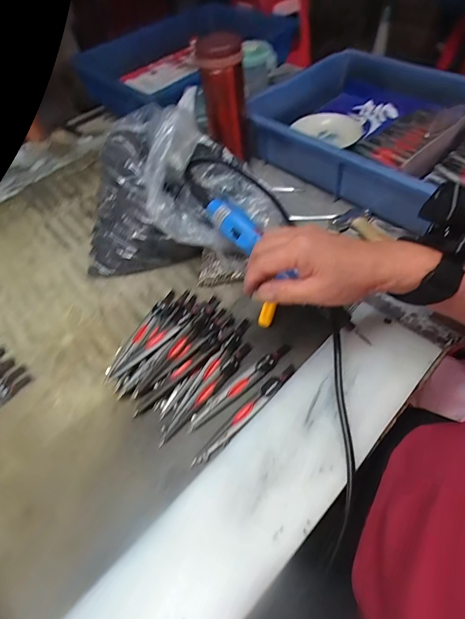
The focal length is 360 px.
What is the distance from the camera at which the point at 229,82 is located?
1.586 feet

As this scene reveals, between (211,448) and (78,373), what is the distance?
17.5 centimetres

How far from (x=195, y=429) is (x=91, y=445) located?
0.336 ft

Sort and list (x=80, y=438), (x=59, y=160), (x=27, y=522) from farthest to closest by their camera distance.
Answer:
(x=59, y=160) → (x=80, y=438) → (x=27, y=522)

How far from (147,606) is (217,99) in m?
0.57

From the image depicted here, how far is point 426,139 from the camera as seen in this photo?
0.55 m

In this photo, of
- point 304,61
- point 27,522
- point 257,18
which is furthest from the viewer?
point 304,61

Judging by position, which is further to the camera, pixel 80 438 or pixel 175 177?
pixel 175 177

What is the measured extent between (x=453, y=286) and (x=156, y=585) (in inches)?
12.68

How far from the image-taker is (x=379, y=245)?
0.940 ft

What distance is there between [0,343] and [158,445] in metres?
0.24

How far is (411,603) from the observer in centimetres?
25.0

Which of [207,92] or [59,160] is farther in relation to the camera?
[59,160]

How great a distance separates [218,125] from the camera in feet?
1.74

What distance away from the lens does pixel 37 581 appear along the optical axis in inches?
11.21

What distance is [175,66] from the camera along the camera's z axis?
89.3 cm

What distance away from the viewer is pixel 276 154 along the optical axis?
22.68 inches

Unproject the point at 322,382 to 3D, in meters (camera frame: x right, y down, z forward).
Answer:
(0.087, 0.071, 0.349)

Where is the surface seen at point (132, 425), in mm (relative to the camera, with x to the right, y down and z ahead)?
(-99, 115, 357)

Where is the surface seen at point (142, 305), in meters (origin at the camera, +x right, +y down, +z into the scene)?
(-0.112, -0.005, 0.449)

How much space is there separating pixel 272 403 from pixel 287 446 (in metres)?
0.04

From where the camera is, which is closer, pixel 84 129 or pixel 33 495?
pixel 33 495

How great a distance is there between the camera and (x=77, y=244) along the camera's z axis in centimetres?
52.9
